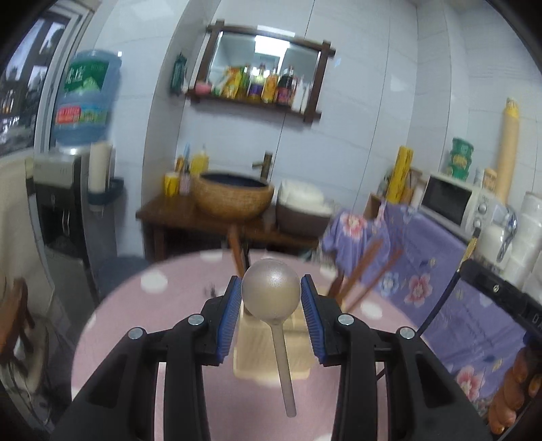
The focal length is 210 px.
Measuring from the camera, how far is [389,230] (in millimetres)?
1048

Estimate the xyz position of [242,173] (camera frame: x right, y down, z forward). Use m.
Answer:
(-0.174, -0.316, 1.182)

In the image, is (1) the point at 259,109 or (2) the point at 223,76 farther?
(1) the point at 259,109

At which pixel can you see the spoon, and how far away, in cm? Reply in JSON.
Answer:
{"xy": [271, 293], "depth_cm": 11.8}

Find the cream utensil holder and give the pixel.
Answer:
(271, 352)

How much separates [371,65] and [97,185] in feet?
5.35

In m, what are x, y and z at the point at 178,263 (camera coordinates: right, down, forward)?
(-0.251, 0.095, 0.514)

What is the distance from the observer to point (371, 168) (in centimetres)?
124.3

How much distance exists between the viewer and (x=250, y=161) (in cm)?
115.9

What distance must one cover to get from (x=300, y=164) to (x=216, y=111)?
1.934ft

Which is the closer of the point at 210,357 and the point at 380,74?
the point at 210,357

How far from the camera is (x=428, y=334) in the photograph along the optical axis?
0.56 m

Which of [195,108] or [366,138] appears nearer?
[195,108]

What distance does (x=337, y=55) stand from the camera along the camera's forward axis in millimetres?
917

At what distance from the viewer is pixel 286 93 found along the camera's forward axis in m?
0.91

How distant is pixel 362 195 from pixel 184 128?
1213mm

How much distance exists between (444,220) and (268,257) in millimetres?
885

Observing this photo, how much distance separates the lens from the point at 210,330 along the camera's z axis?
0.08m

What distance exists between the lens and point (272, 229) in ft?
2.84
